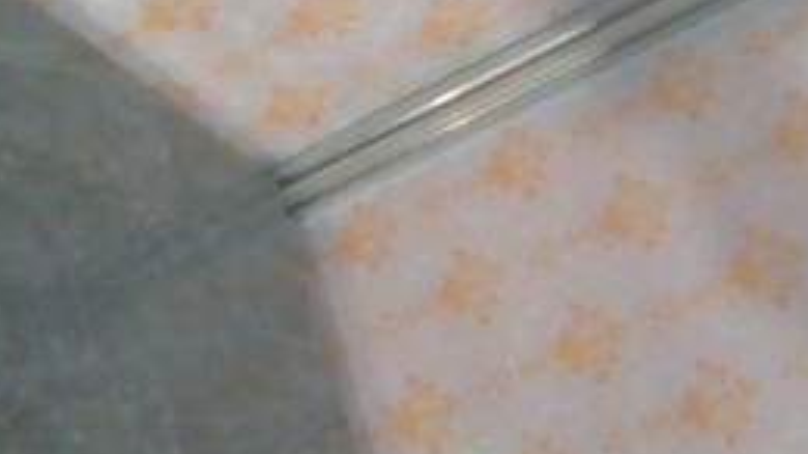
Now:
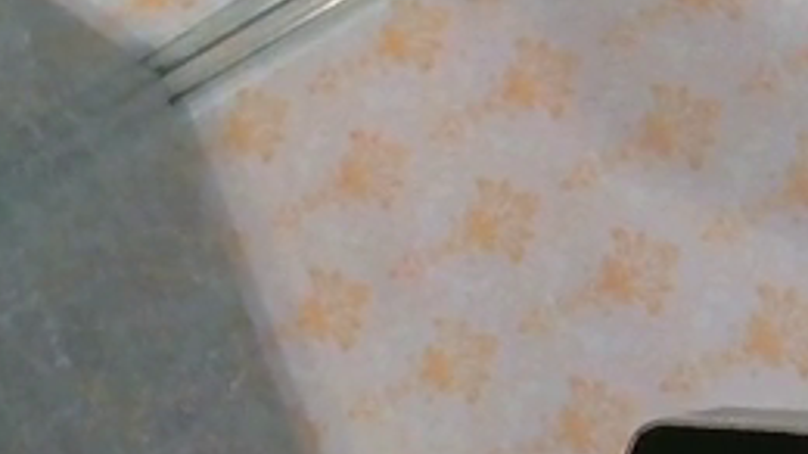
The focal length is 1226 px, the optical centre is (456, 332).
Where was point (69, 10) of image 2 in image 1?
[205, 126]
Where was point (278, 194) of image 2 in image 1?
[381, 303]
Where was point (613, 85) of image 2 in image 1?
[706, 223]
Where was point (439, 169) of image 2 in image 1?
[535, 291]
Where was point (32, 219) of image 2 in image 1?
[158, 319]
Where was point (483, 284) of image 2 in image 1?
[569, 403]
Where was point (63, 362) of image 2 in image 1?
[176, 453]
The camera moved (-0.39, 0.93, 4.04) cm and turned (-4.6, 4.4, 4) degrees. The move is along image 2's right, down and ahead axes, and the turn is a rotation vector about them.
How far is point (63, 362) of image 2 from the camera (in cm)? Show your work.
Same point in image 1: (176, 453)
Lens distortion: small
With the camera's turn undone = (176, 453) rotated by (4.6, -4.4, -4) degrees = (83, 378)
Disparity in x = 83 - 63 = 20 px
Pixels from centre = 83 - 456 = -373 px
Depth = (focal length * move right - pixels from centre * move ahead) / disparity = (1226 * (-0.39) - (-373) * 4.04) / 20 = (-478.14 - (-1506.92)) / 20 = 1028.78 / 20 = 51.4 cm
